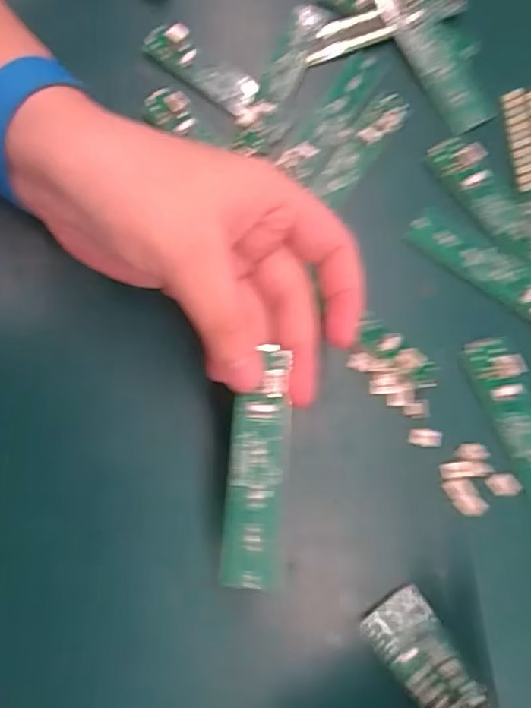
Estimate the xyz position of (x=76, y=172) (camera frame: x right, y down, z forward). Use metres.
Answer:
(-0.065, -0.063, 0.193)

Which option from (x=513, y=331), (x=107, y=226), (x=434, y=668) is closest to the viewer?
(x=107, y=226)

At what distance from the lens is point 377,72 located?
0.951 ft

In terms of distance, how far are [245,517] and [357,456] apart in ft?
0.235

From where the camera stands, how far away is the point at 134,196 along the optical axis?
0.194 metres

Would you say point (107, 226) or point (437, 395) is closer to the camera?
point (107, 226)

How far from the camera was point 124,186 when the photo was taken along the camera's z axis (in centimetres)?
19.4

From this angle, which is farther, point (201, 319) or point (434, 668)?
point (434, 668)

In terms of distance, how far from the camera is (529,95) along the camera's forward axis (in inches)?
11.48

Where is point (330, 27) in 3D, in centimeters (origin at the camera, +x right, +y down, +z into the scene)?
(3.1, -16.3, 28.9)

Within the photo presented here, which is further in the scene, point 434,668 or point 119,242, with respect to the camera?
point 434,668

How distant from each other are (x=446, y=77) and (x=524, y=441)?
17.3 centimetres

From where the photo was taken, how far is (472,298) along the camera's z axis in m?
0.282

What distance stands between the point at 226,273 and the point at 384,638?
0.157 metres

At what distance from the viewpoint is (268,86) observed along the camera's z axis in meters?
0.281

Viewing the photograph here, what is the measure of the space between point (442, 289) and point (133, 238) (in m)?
0.151

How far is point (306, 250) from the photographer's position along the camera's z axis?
0.227 metres

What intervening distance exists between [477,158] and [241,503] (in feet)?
0.623

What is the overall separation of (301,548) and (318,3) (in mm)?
262

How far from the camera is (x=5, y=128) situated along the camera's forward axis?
0.204 meters

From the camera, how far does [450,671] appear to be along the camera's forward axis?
25.2cm

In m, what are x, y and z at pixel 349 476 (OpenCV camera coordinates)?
(0.034, 0.052, 0.268)

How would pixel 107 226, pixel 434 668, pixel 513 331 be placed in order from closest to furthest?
pixel 107 226, pixel 434 668, pixel 513 331
